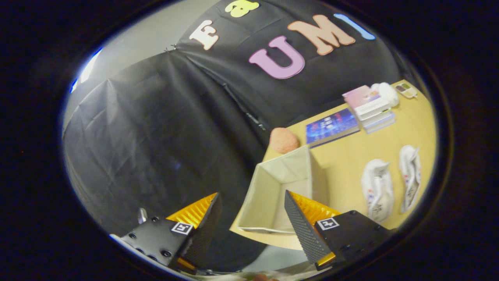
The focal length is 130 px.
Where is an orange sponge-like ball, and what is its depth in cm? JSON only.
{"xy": [285, 143], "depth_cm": 60.8}
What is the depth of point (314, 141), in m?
0.519
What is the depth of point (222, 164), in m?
0.708
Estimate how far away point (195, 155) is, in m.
0.624
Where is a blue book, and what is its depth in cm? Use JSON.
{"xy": [338, 125], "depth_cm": 46.8}
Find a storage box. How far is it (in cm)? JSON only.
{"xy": [291, 173], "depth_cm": 43.0}
